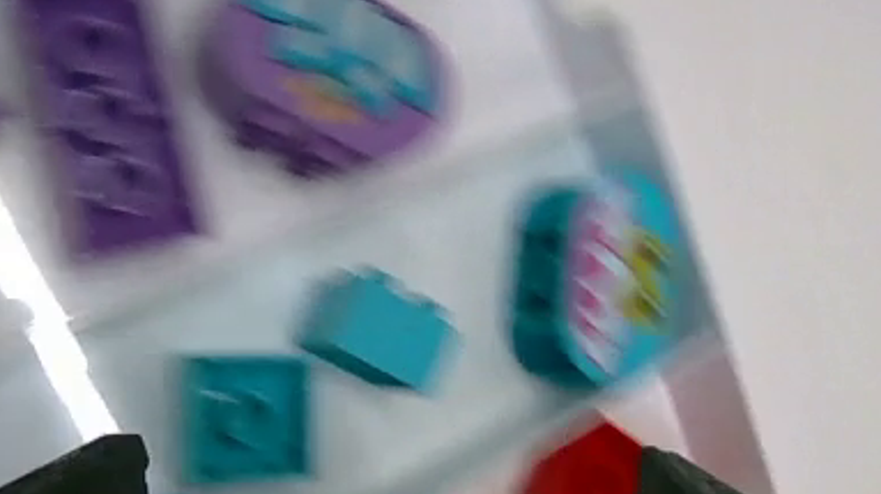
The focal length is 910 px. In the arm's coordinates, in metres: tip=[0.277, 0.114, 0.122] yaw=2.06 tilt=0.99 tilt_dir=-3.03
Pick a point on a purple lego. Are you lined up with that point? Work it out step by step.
Purple lego: at (95, 76)
Spot straight below the gripper: (235, 431)
Error right in the picture ≈ -0.035 m
Error up in the picture ≈ 0.082 m
Picture right, in the arm's axes = (cos(yaw), sin(yaw)) = (cos(2.06), sin(2.06)) = (-0.470, 0.883)
Picture up, in the arm's axes = (-sin(yaw), cos(yaw)) = (-0.883, -0.470)
Move = error right · picture right + error up · picture up = -0.035 · (-0.470, 0.883) + 0.082 · (-0.883, -0.470) = (-0.056, -0.069) m
Target = tip + move = (0.277, 0.114) + (-0.056, -0.069) = (0.221, 0.045) m
Length of the move = √((-0.056)² + (-0.069)²) = 0.089 m
Lined up (within 0.02 m)? 0.089 ≥ 0.02, so no
